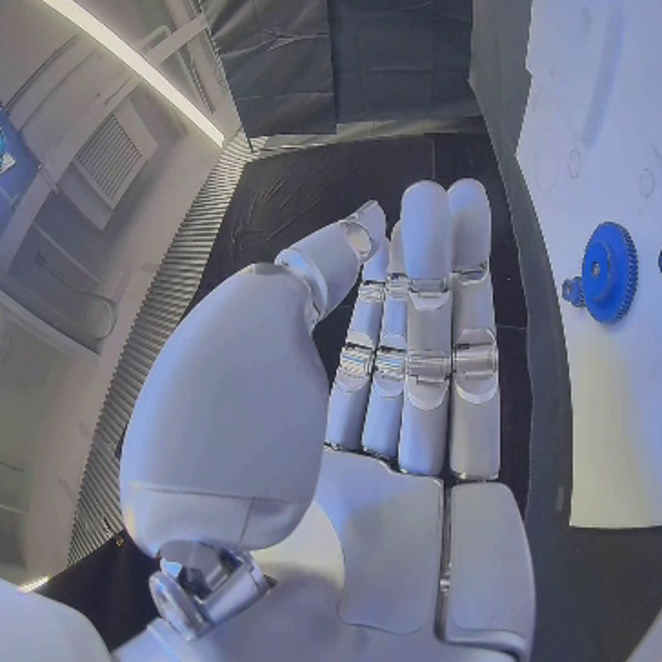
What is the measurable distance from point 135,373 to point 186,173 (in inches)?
42.57

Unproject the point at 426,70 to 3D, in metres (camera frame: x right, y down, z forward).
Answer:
(0.406, -0.834, 0.743)

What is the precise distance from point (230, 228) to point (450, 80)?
107.9 centimetres

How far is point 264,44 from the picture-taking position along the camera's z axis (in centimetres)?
73.7

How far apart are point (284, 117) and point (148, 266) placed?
3.131 ft

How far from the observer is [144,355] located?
89.5 centimetres

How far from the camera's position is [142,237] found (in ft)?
3.831

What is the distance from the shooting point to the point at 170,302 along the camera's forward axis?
0.956m

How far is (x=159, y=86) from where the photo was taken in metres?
0.869

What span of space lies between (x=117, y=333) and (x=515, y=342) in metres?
1.648

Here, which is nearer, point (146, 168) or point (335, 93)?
point (335, 93)

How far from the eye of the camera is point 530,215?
0.258 meters

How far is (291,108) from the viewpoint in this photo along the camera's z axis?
96.5cm

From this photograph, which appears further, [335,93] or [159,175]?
[159,175]

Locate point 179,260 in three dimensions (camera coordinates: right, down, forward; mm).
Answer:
(-735, -265, 1039)

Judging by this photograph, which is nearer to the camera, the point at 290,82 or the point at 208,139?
the point at 290,82

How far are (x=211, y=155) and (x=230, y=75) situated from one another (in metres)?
0.579

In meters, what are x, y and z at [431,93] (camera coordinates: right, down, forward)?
(0.444, -0.791, 0.810)

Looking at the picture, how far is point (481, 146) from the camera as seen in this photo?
795 mm

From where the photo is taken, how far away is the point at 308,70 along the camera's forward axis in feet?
2.691

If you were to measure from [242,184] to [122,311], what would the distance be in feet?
2.767

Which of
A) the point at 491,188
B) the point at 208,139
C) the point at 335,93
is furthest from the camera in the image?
the point at 208,139

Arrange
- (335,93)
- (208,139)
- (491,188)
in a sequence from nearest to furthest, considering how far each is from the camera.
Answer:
1. (491,188)
2. (335,93)
3. (208,139)
